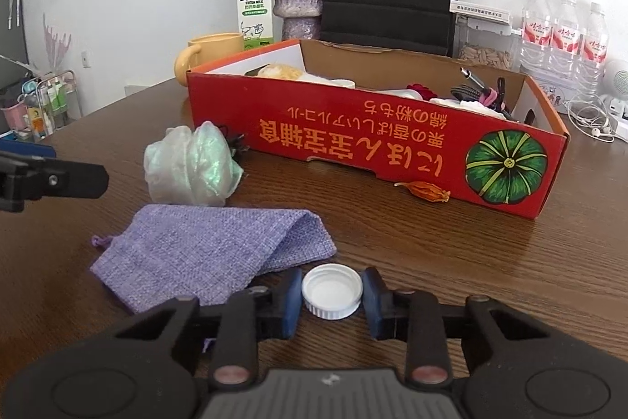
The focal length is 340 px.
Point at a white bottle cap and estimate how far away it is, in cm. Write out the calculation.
Position in the image: (332, 287)
Opposite edges: (332, 263), (332, 319)
Size in pixels = 319 - 263 = 56 px
Physical size ≈ 2.4 cm
Depth = focal length * physical size / size in pixels = 340 * 2.4 / 56 = 14.6 cm
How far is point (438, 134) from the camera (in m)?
0.22
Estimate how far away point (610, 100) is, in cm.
48.0
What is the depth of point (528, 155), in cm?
20.1
